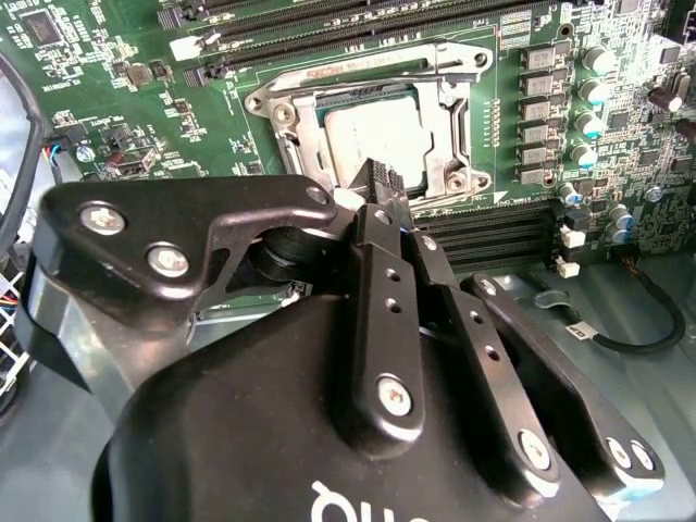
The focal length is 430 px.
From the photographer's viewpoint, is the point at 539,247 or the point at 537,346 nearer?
the point at 537,346

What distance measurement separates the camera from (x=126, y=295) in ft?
0.228

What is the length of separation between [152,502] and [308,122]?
6.29 inches

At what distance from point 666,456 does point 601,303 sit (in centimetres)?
7.8

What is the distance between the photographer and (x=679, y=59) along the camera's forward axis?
0.559 ft

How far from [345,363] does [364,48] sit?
0.140m

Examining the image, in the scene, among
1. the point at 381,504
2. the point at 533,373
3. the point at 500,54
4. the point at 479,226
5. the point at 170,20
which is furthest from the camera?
the point at 479,226

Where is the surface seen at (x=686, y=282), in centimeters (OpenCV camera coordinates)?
(17.5, 1.2, 21.8)

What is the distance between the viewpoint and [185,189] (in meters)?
0.092

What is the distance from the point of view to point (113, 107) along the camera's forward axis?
18.9 centimetres

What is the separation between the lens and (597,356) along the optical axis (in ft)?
0.666

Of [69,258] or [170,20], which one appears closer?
[69,258]

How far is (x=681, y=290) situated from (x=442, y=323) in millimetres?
185

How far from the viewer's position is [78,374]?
0.079 m

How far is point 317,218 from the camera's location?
0.113 metres

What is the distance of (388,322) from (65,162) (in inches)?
7.84

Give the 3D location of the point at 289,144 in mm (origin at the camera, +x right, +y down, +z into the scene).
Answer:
(-25, -51, 192)

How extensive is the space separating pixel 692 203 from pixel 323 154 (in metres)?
0.181

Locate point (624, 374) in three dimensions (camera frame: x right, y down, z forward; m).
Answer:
(0.126, 0.052, 0.193)

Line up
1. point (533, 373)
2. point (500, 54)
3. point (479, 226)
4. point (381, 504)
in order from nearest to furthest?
1. point (381, 504)
2. point (533, 373)
3. point (500, 54)
4. point (479, 226)

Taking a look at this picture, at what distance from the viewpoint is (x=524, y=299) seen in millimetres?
238

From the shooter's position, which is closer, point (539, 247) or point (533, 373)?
point (533, 373)

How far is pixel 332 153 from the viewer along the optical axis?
193 millimetres
